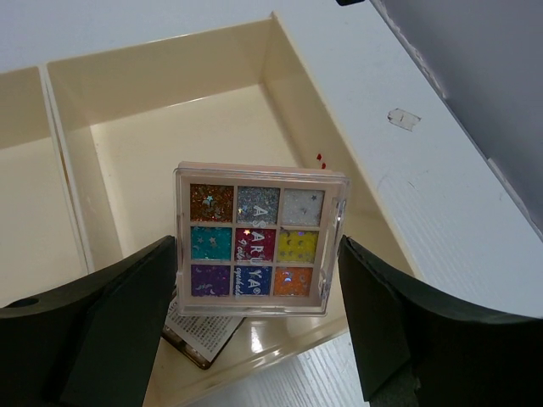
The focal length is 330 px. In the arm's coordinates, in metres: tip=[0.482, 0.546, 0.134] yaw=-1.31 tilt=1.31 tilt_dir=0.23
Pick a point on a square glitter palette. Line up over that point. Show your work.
Square glitter palette: pixel (259, 228)
Where the gripper would land: (257, 245)
Offset right in the image ≈ 0.000 m
Offset up in the image ≈ 0.003 m
Image right, in the arm's axes = (cos(yaw), sin(yaw)) = (cos(-1.31), sin(-1.31)) = (0.258, -0.966)
Image up, in the arm's axes = (-sin(yaw), cos(yaw)) = (0.966, 0.258)
Move = offset right × image right + offset up × image up = 0.000 × (0.258, -0.966) + 0.003 × (0.966, 0.258) = (0.003, 0.001) m
Target = tip + move = (0.482, 0.546) + (0.003, 0.001) = (0.485, 0.547) m
Distance to move = √(0.003² + 0.001²) = 0.003 m
Lined up before the move (within 0.02 m)? 0.003 < 0.02, so yes
